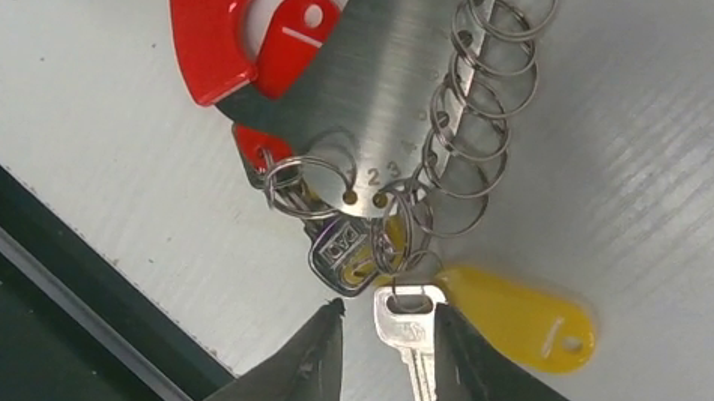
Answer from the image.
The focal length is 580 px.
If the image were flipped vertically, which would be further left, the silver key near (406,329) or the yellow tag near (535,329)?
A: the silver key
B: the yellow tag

A

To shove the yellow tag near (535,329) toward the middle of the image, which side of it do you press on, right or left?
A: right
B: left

A

